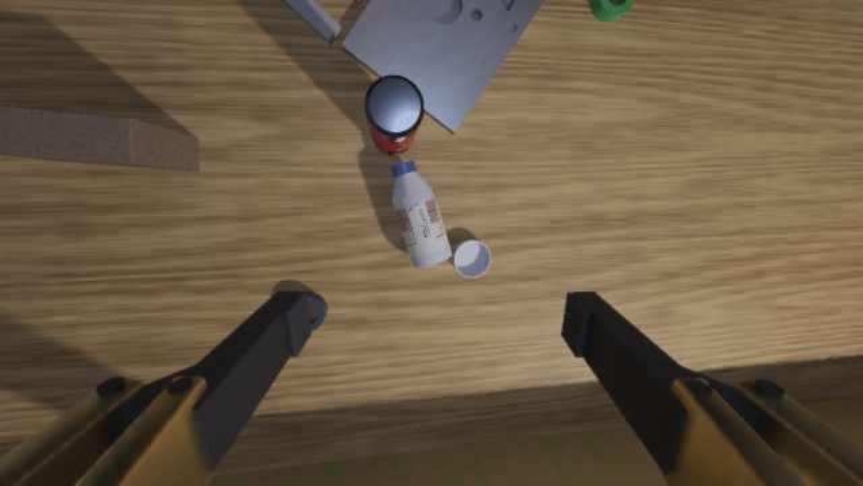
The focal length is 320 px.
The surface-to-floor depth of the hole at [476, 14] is 11 mm.
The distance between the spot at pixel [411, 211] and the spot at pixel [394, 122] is 118 mm.
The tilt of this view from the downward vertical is 11°.
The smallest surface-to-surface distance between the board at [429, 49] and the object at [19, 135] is 202 mm.
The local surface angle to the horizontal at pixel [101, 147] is 0°.
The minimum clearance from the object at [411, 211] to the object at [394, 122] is 14 mm.
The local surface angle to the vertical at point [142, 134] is 0°.
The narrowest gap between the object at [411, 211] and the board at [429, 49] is 62 mm.
